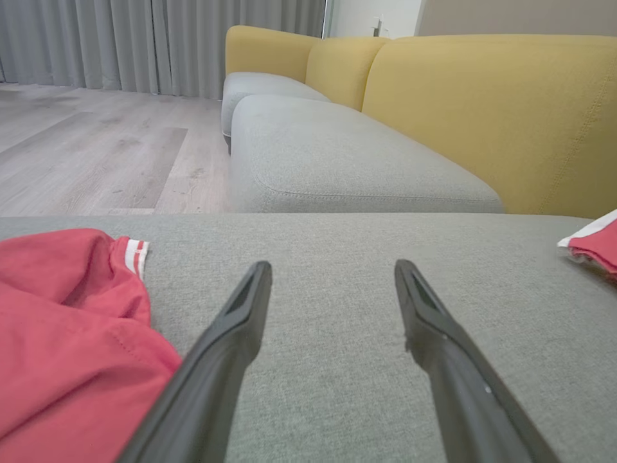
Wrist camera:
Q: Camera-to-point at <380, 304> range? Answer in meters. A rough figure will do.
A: 0.22 m
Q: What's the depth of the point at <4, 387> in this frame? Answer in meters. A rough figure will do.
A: 0.11 m
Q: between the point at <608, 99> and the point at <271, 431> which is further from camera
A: the point at <608, 99>
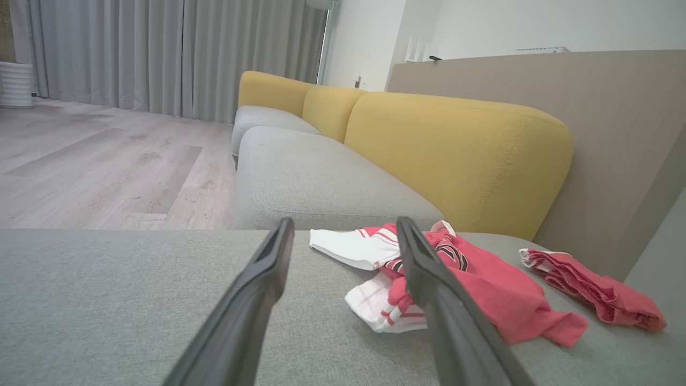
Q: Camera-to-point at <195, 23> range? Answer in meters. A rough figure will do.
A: 2.71 m
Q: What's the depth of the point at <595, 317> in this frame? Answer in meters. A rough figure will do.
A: 0.35 m
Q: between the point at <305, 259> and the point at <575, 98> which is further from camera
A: the point at <575, 98>
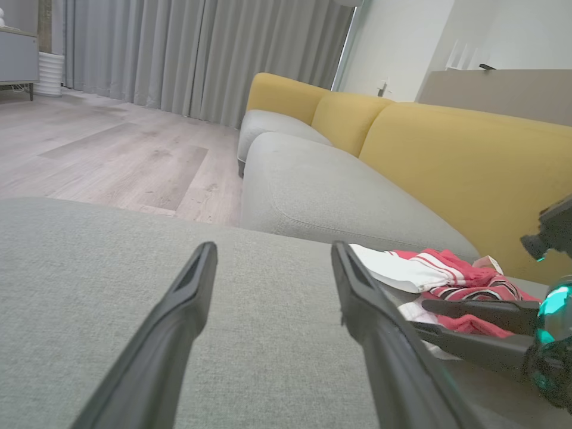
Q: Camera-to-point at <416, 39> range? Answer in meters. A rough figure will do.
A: 1.90 m
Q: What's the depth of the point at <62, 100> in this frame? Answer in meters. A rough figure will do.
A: 2.46 m
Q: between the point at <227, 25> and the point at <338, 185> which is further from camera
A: the point at <227, 25>
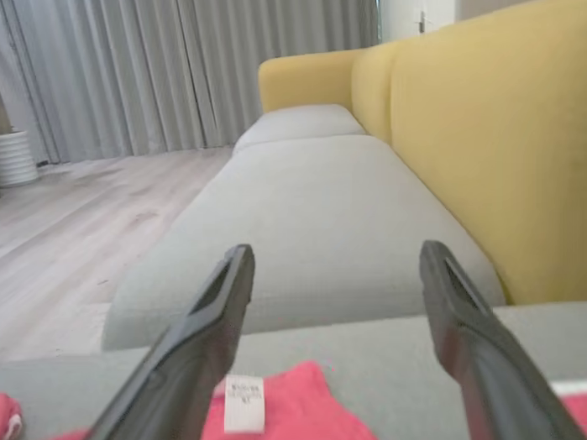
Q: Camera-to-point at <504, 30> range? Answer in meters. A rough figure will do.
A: 0.59 m
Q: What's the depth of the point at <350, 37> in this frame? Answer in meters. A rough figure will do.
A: 3.28 m
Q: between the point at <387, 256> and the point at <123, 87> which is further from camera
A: the point at <123, 87>
